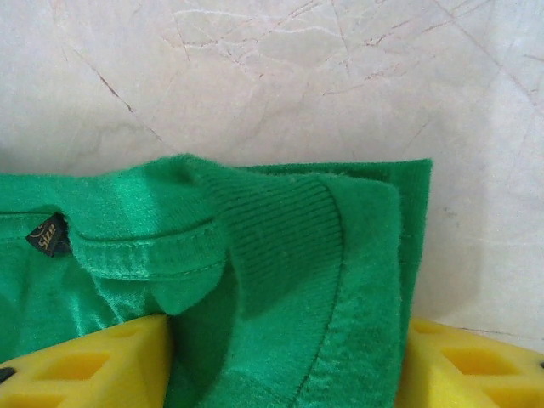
**Question:** The arm sets a ruler down so it separates the dark label at (48, 235) from the ribbed collar at (289, 224). Which side of the ruler is the dark label at (48, 235) on in the image, right or left?
**Answer:** left

**Question:** The gripper is over the ribbed collar at (289, 224) and must go to the dark label at (48, 235). Which way across the image should it move, right or left?
**Answer:** left

